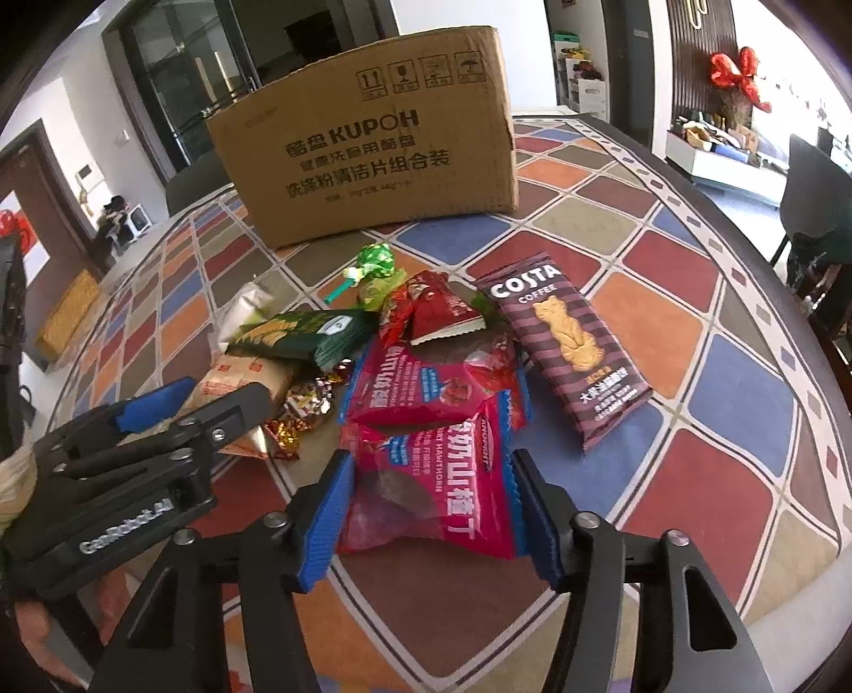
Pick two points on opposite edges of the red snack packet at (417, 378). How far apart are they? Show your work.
Actual span ≈ 8.0 cm
Edge pixels: (353, 377), (525, 381)
Span in pixels = √((525 - 353)² + (381 - 377)²) = 172 px
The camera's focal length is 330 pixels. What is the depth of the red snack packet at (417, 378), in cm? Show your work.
Depth = focal length · actual span / span in pixels = 330 · 8.0 / 172 = 15.3 cm
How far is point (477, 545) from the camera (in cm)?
9.0
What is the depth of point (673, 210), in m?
0.213
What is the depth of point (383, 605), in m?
0.096
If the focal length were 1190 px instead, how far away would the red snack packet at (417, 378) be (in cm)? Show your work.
Depth = focal length · actual span / span in pixels = 1190 · 8.0 / 172 = 55.3 cm
